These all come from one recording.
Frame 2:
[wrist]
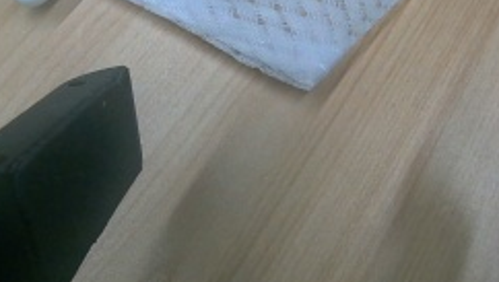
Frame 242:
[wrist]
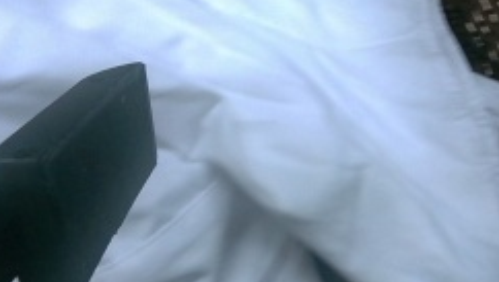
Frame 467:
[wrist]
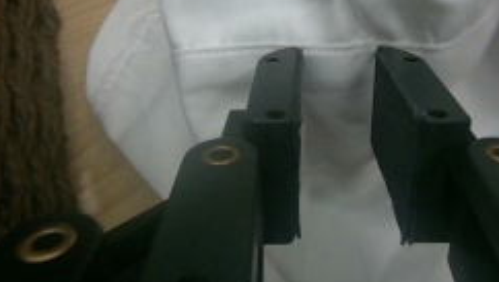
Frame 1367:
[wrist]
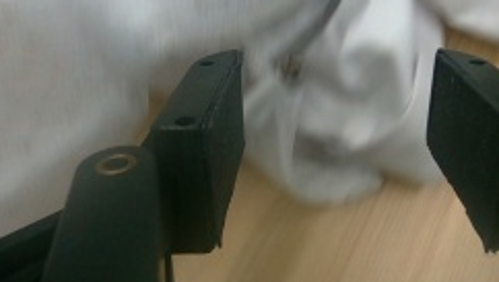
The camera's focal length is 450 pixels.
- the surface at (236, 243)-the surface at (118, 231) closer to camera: surface at (118, 231)
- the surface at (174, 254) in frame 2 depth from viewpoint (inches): 4.5
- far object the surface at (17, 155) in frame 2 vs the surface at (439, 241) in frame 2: surface at (439, 241) in frame 2
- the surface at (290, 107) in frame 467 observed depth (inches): 3.2
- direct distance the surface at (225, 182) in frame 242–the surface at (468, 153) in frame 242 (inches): 5.0
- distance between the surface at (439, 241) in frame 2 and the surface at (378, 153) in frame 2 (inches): 1.1
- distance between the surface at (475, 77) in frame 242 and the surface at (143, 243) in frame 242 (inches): 7.6
